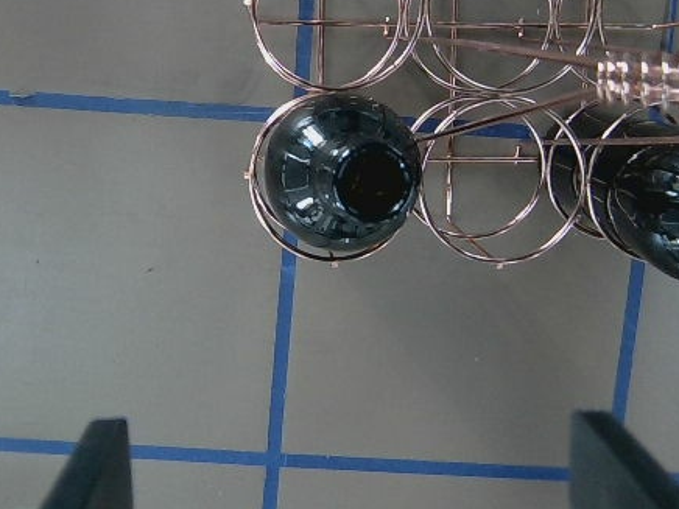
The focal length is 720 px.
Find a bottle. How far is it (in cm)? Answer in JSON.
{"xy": [341, 159], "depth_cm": 22.6}
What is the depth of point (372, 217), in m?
0.224
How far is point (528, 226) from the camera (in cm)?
48.3
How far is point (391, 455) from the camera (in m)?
0.501
